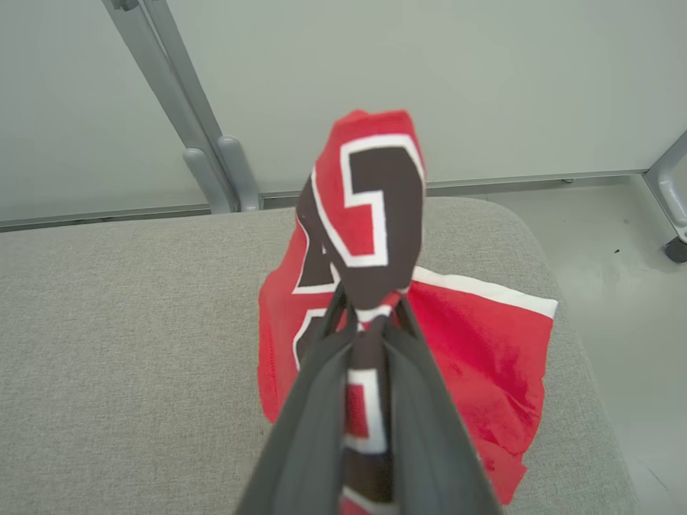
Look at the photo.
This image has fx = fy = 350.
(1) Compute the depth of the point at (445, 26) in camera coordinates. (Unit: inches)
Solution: 18.4
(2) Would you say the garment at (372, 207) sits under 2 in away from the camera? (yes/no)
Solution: No.
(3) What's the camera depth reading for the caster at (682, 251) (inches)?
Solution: 26.8
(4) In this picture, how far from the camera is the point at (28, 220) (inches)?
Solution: 29.2
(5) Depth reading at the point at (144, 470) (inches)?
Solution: 10.5
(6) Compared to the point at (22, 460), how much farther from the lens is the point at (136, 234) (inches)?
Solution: 4.7
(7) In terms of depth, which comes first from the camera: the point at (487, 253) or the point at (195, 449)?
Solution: point at (195, 449)
